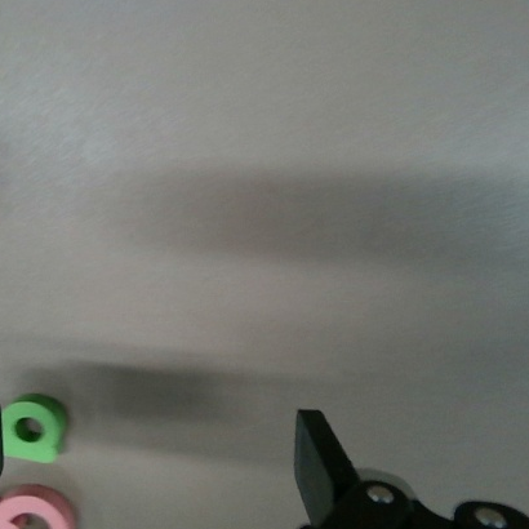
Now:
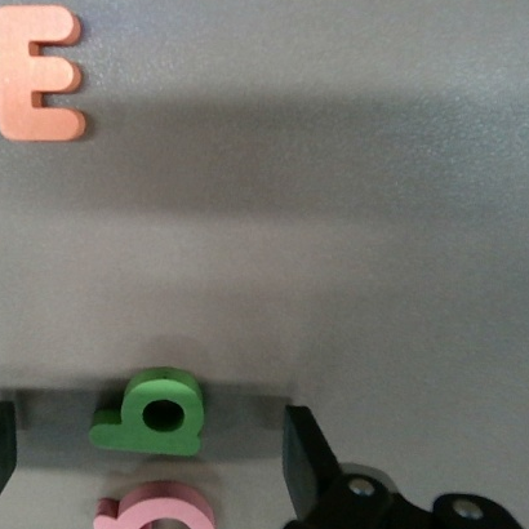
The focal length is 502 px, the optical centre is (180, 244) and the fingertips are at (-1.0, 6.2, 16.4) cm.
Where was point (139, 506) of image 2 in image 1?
[11, 501]
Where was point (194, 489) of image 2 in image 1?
[53, 491]
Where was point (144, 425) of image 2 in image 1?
[16, 436]
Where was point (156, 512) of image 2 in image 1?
[24, 508]
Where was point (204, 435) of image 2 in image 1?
[61, 447]
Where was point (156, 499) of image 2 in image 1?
[24, 497]
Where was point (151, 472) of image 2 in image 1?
[25, 476]
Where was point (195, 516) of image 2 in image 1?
[52, 513]
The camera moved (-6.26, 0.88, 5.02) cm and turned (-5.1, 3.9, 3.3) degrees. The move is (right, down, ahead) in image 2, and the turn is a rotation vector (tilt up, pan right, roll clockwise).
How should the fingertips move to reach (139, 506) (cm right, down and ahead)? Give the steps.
In image 1: (11, 501)
Lens distortion: small
Corrected for the turn = (11, 501) rotated by (5.1, -3.9, -3.3) degrees = (-6, 462)
Shift in x = -6 − 139 = -145 px
Pixels from centre = -6 − 180 = -186 px
Depth = (focal length × move right − pixels from centre × move ahead) / shift = (502 × (-6.26) − (-186) × 5.02) / (-145) = (-3142.52 − (-933.72)) / (-145) = -2208.8 / (-145) = 15.2 cm
Right of the camera = (x − centre x) × depth / focal length = (139 − 180) × 15.2 / 502 = -1.2 cm
Down from the camera = (y − centre y) × depth / focal length = (506 − 244) × 15.2 / 502 = 7.9 cm
Offset = (right, down, depth) − fingertips = (-1.2, 7.9, 15.2) − (-1.0, 6.2, 16.4) = (-0.2, 1.7, -1.2) cm
Between the fingers? maybe
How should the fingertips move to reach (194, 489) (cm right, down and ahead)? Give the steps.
In image 1: (53, 491)
Lens distortion: small
Corrected for the turn = (53, 491) rotated by (5.1, -3.9, -3.3) degrees = (35, 449)
Shift in x = 35 − 194 = -159 px
Pixels from centre = 35 − 180 = -145 px
Depth = (focal length × move right − pixels from centre × move ahead) / shift = (502 × (-6.26) − (-145) × 5.02) / (-159) = (-3142.52 − (-727.9)) / (-159) = -2414.62 / (-159) = 15.2 cm
Right of the camera = (x − centre x) × depth / focal length = (194 − 180) × 15.2 / 502 = 0.4 cm
Down from the camera = (y − centre y) × depth / focal length = (489 − 244) × 15.2 / 502 = 7.4 cm
Offset = (right, down, depth) − fingertips = (0.4, 7.4, 15.2) − (-1.0, 6.2, 16.4) = (1.4, 1.2, -1.2) cm
Between the fingers? maybe
